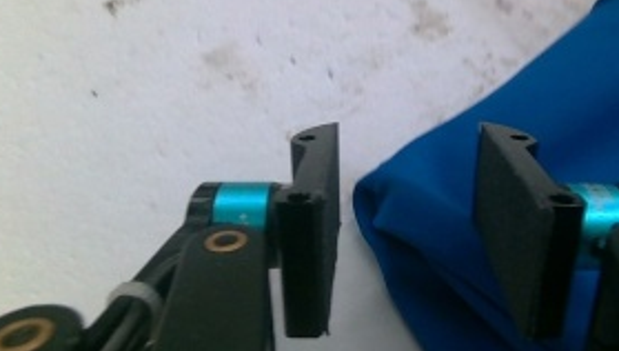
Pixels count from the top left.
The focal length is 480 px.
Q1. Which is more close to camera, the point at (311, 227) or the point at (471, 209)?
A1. the point at (311, 227)

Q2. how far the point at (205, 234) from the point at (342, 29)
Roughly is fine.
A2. 12 cm

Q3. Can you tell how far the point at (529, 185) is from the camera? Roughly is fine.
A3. 8 cm

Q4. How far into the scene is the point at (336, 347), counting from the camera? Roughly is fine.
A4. 11 cm

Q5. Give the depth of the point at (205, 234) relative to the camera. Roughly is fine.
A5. 8 cm

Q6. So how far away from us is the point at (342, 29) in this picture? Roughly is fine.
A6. 17 cm

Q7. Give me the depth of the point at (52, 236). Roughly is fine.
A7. 14 cm

